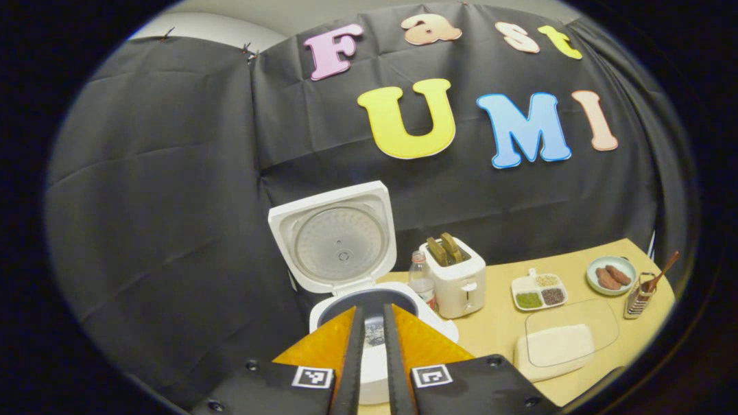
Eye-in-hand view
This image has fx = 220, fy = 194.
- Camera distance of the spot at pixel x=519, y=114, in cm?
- 59.6 cm or so.
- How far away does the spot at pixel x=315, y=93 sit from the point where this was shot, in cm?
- 82.5 cm or so.
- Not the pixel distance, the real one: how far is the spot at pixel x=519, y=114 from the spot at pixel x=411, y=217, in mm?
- Straight line: 629 mm.
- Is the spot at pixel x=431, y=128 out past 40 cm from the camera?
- Yes.
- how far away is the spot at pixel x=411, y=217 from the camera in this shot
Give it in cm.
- Around 82.8 cm.
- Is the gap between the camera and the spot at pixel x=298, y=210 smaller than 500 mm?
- Yes.
